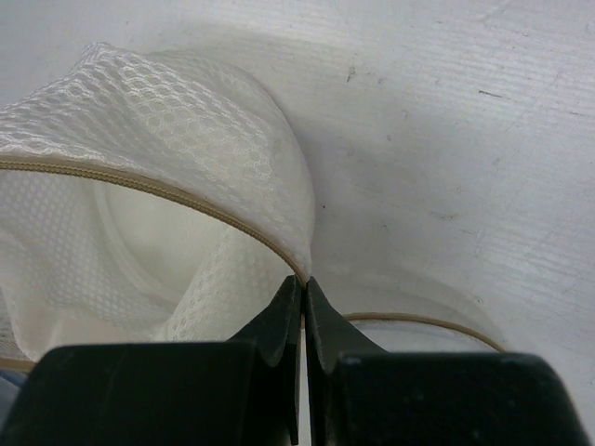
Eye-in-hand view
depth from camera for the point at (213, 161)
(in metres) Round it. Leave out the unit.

0.13

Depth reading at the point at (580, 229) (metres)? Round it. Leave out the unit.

0.16

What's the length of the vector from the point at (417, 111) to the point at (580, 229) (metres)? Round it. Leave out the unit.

0.09

